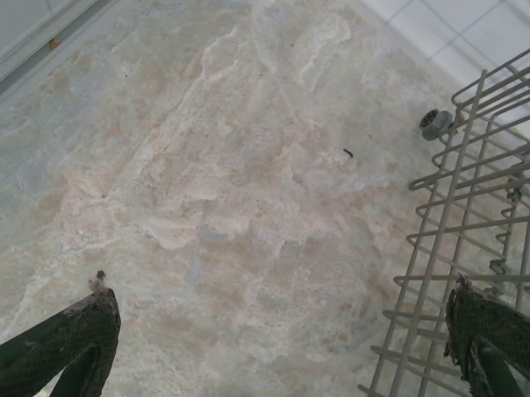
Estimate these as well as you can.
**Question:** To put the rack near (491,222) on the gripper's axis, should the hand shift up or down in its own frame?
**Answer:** down

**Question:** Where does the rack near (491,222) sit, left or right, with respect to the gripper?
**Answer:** right

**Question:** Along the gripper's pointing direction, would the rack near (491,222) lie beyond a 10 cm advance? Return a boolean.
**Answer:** true

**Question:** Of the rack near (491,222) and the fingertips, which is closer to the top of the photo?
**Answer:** the rack near (491,222)

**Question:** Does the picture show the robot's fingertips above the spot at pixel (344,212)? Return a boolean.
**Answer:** false

